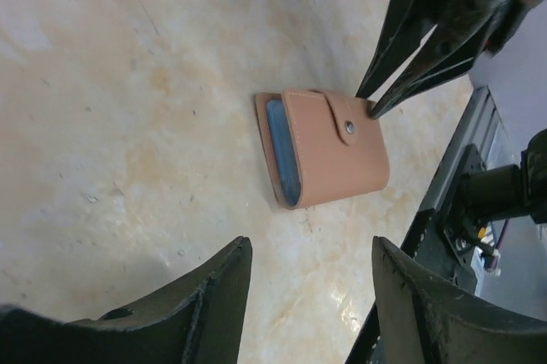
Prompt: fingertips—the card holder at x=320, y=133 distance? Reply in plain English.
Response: It's 10.4 cm.

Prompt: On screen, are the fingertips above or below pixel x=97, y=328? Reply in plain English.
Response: The fingertips appear above pixel x=97, y=328 in the camera image.

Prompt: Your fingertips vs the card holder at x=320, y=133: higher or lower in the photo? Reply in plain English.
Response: In the photo, the fingertips appear lower than the card holder at x=320, y=133.

